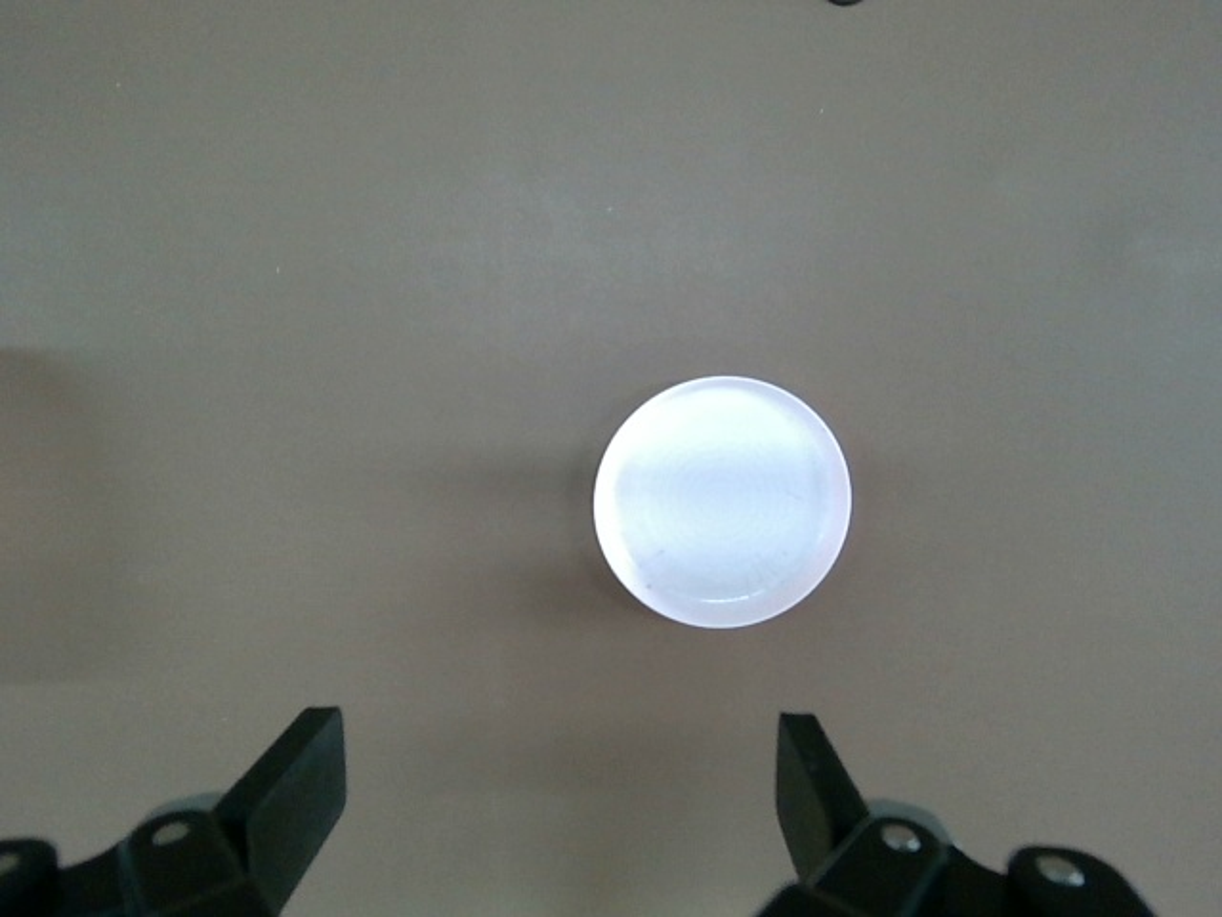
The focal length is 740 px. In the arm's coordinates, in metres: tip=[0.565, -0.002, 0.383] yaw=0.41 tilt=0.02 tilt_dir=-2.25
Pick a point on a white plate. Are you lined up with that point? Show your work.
White plate: at (722, 503)
Where the gripper would land: (603, 480)
Gap right in the image ≈ 0.087 m
Gap up in the image ≈ -0.020 m
Image right, in the arm's axes = (cos(yaw), sin(yaw)) = (cos(0.41), sin(0.41)) = (0.917, 0.399)
Image up, in the arm's axes = (-sin(yaw), cos(yaw)) = (-0.399, 0.917)
Move = gap right * image right + gap up * image up = 0.087 * (0.917, 0.399) + (-0.020) * (-0.399, 0.917) = (0.088, 0.016) m
Target = tip + move = (0.565, -0.002) + (0.088, 0.016) = (0.653, 0.014) m
Distance to move = sqrt(0.088^2 + 0.016^2) = 0.089 m
Lined up (within 0.02 m)? 0.089 >= 0.02, so no
